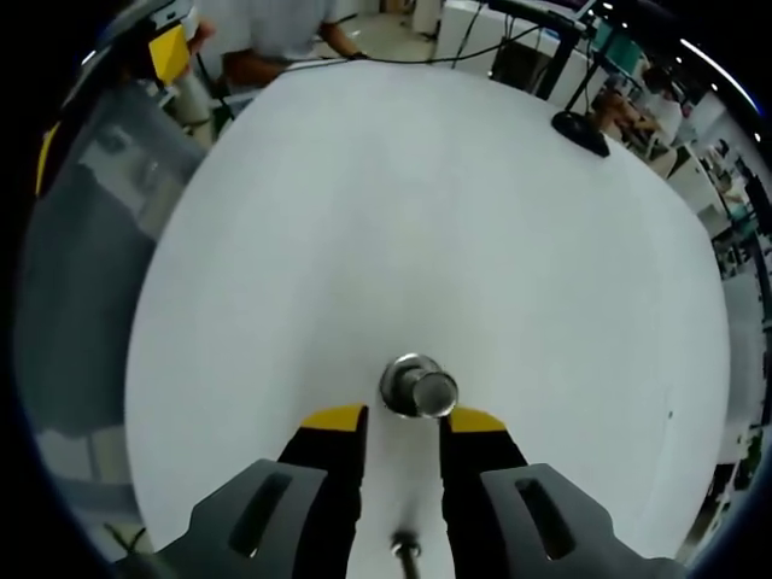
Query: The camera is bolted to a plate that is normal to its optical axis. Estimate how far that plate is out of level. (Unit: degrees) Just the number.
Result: 19
